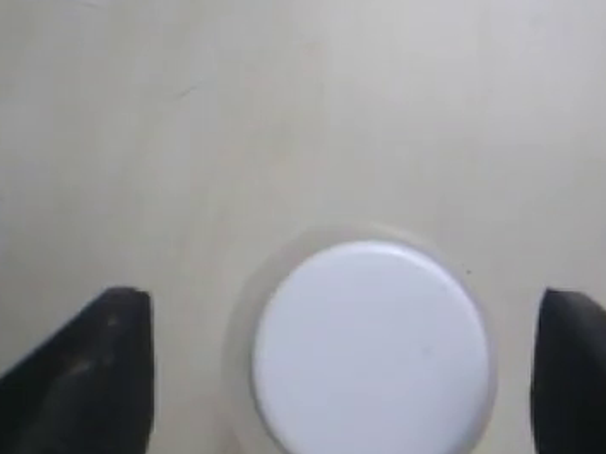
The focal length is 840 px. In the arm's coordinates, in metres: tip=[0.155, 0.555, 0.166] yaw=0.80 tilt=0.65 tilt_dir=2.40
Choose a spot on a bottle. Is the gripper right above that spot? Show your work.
Bottle: at (374, 360)
Spot straight below the gripper: (348, 352)
Gap right in the picture ≈ 0.004 m
Gap up in the picture ≈ -0.001 m
Picture right, in the arm's axes = (cos(yaw), sin(yaw)) = (cos(0.80), sin(0.80)) = (0.697, 0.717)
Picture up, in the arm's axes = (-sin(yaw), cos(yaw)) = (-0.717, 0.697)
Move = gap right × picture right + gap up × picture up = 0.004 × (0.697, 0.717) + (-0.001) × (-0.717, 0.697) = (0.004, 0.002) m
Goal = tip + move = (0.155, 0.555) + (0.004, 0.002) = (0.159, 0.557) m
Distance to move = √(0.004² + 0.002²) = 0.004 m
Lined up (within 0.02 m)? 0.004 < 0.02, so yes
